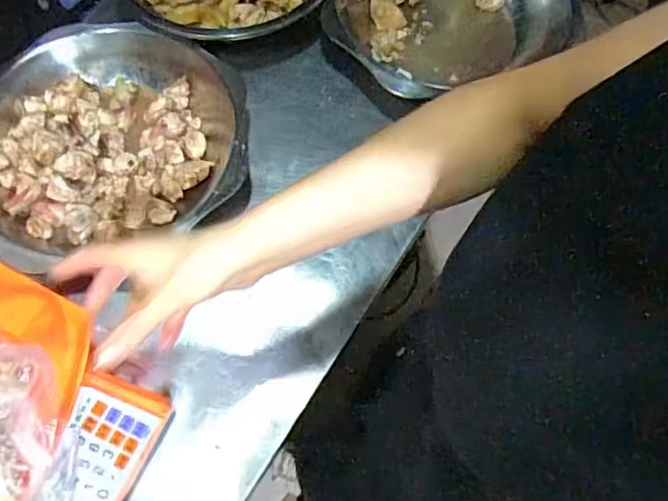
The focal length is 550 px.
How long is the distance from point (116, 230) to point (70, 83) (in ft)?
0.753

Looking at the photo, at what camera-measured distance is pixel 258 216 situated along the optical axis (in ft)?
1.218

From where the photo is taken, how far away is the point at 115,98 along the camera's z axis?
2.378 feet

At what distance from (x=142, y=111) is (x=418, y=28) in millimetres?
441

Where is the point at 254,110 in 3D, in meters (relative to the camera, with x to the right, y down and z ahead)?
(-0.113, -0.199, 0.757)

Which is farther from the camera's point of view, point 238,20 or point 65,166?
point 238,20

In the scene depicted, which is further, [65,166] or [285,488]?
[285,488]

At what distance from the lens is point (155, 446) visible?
1.900 feet

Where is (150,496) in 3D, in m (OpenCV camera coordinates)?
(-0.188, 0.249, 0.568)

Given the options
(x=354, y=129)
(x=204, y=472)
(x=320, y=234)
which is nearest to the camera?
(x=320, y=234)

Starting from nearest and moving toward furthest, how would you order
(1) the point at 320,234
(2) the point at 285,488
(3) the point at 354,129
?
(1) the point at 320,234, (3) the point at 354,129, (2) the point at 285,488

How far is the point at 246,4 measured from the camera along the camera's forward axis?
0.748 metres

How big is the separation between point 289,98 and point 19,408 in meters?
0.522

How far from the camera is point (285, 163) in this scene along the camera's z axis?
728 millimetres

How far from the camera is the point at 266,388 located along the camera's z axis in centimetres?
62.5

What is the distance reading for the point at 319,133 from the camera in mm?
758

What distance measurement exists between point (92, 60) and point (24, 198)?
0.219 metres

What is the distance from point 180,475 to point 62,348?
184 millimetres

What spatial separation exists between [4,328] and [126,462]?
0.179 metres

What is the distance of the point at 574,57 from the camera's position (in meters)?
0.346

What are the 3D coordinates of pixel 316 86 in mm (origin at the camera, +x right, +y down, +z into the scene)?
(-26, -242, 791)

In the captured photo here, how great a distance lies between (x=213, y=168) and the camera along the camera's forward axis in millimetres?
689

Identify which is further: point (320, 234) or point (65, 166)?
point (65, 166)
